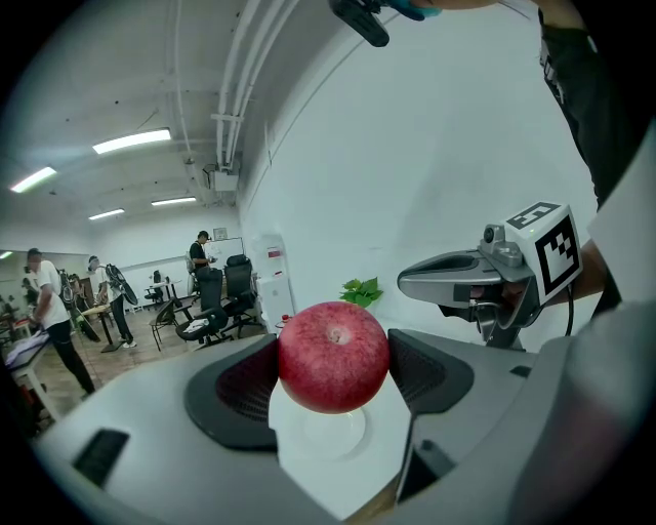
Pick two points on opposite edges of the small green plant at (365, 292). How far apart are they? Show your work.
Physical size ~ 17.1 cm
Opposite edges: (341, 294), (382, 291)
Size in the image = sqrt((382 - 341)**2 + (294 - 291)**2) = 41 px
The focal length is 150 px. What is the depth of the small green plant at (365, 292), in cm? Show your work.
Depth = focal length * physical size / size in the image = 150 * 17.1 / 41 = 62.6 cm
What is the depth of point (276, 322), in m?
1.44
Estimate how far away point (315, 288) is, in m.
1.12
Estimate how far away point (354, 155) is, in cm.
63.7
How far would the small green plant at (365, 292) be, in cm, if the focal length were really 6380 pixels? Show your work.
Depth = focal length * physical size / size in the image = 6380 * 17.1 / 41 = 2660.9 cm
